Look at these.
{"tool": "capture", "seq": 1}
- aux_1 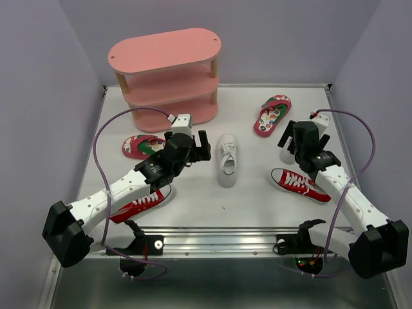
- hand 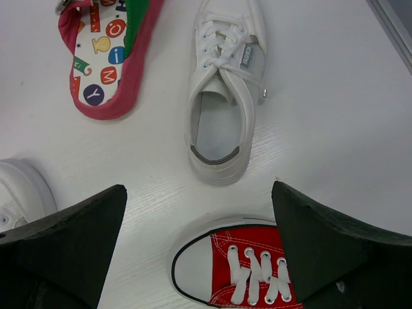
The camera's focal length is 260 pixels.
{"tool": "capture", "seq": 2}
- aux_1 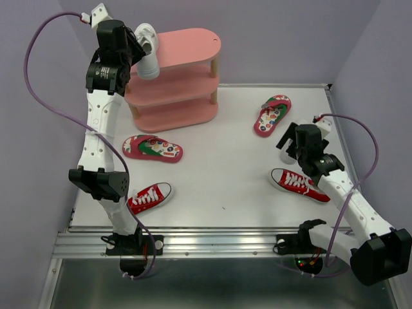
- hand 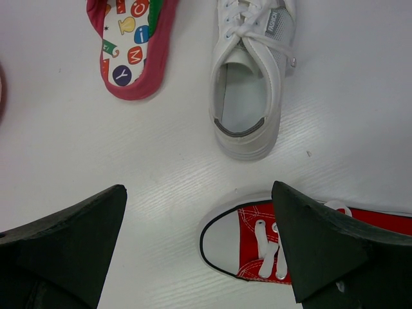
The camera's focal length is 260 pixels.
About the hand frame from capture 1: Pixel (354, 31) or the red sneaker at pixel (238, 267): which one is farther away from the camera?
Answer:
pixel (354, 31)
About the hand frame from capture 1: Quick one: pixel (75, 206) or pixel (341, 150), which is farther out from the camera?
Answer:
pixel (341, 150)
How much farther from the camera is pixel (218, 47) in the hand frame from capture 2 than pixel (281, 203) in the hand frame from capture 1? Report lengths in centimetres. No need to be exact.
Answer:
10 cm
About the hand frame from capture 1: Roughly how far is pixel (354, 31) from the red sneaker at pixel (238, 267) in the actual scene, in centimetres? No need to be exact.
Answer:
31 cm
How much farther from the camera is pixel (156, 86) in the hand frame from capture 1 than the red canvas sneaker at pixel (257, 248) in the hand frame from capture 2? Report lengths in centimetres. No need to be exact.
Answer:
8 cm
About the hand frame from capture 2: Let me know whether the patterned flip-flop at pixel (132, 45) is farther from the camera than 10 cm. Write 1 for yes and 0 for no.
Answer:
1
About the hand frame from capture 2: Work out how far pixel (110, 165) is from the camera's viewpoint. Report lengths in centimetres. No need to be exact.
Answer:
34 cm
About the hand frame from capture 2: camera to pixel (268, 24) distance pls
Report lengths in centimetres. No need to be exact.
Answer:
25 cm
